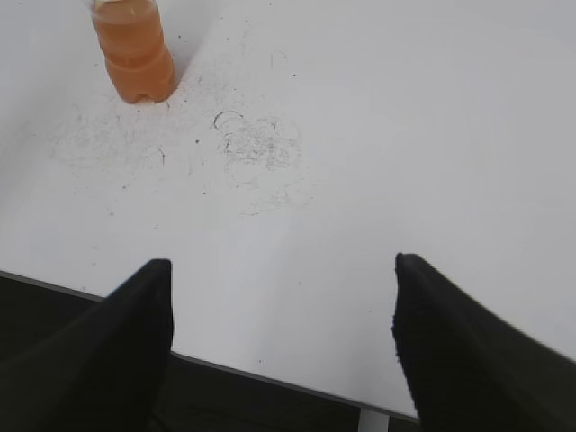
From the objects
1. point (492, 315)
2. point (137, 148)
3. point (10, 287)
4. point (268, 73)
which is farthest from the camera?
point (10, 287)

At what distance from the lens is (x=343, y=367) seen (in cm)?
31.0

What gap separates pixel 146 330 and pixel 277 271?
0.251 m

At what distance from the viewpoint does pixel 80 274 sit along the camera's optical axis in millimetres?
337

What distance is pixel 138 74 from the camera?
395mm

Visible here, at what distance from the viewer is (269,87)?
0.454 metres

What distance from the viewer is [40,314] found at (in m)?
0.994

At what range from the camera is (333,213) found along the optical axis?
14.81 inches

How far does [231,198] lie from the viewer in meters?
0.380

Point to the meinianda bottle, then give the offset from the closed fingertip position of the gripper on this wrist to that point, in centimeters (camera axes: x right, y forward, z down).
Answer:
(136, 49), offset (-12.9, 25.6, -15.2)

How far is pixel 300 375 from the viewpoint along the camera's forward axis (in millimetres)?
306

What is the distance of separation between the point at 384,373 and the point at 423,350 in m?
0.231

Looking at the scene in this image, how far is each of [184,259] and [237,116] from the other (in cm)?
15.6

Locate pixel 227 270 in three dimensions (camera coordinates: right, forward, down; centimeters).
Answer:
(-4.9, 34.5, 5.5)

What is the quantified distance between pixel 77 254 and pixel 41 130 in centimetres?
14.0

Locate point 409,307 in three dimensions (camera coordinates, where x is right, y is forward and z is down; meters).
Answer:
(0.028, 0.105, 0.026)

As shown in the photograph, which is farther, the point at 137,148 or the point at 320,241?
the point at 137,148
